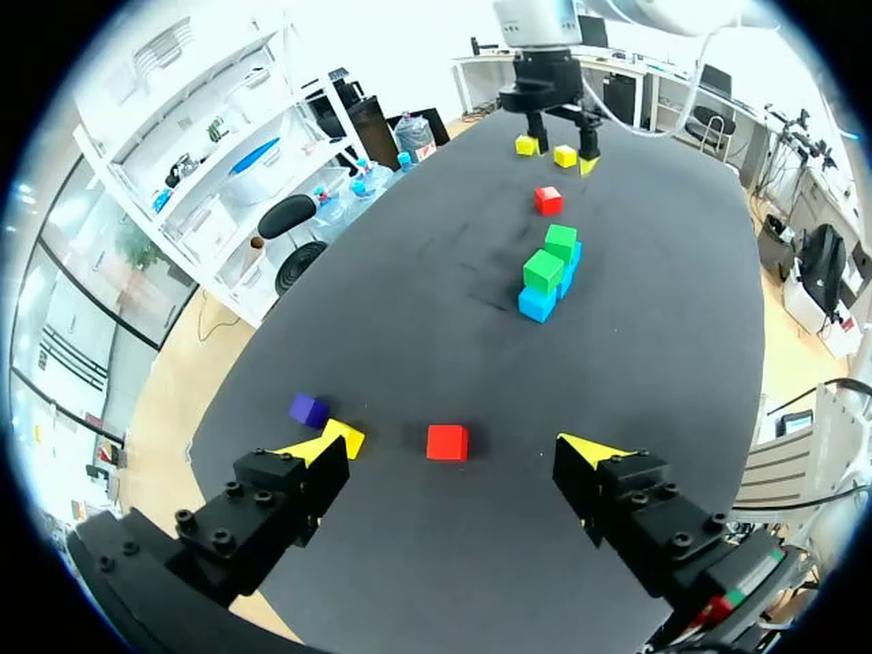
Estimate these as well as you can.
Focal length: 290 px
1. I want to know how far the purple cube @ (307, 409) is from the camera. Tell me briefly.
From where the picture was taken, the purple cube @ (307, 409) is about 10.9 in away.
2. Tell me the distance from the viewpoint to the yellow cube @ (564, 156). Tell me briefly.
The camera sees the yellow cube @ (564, 156) at a depth of 16.0 in.
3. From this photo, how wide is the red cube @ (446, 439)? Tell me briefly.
A grasp on the red cube @ (446, 439) requires a jaw opening of about 1.3 in.
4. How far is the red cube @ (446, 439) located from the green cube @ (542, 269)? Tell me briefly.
The red cube @ (446, 439) and the green cube @ (542, 269) sit about 7.0 in from each other.
